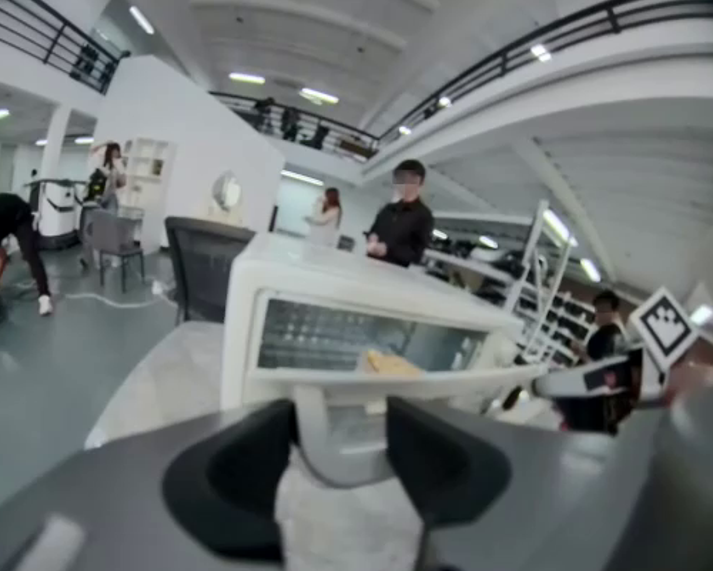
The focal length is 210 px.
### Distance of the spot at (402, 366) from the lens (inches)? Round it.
11

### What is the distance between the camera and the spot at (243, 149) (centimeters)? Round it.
290

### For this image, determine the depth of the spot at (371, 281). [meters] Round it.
0.19

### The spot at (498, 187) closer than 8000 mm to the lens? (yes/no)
Yes.

